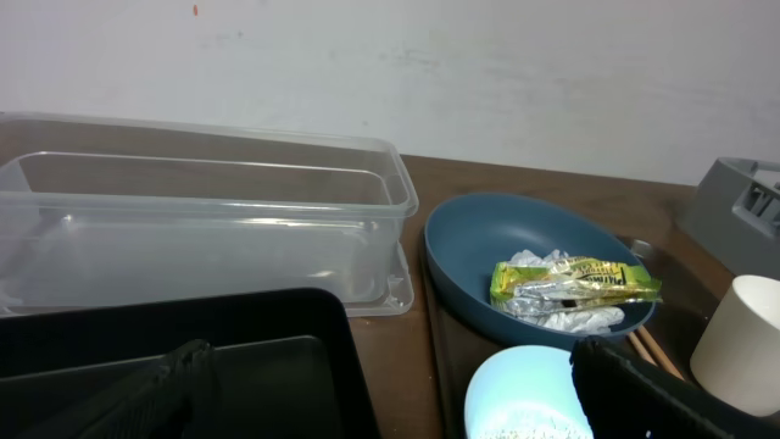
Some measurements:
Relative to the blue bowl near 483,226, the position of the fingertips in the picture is lower.
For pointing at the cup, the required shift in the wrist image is down.
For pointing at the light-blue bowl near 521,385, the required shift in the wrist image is down.
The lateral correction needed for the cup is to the right.
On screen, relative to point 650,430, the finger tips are higher.
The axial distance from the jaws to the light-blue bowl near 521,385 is 111mm.
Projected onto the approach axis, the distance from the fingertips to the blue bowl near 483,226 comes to 311mm.
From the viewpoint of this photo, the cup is 277mm away.
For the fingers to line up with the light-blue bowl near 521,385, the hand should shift 83mm right.
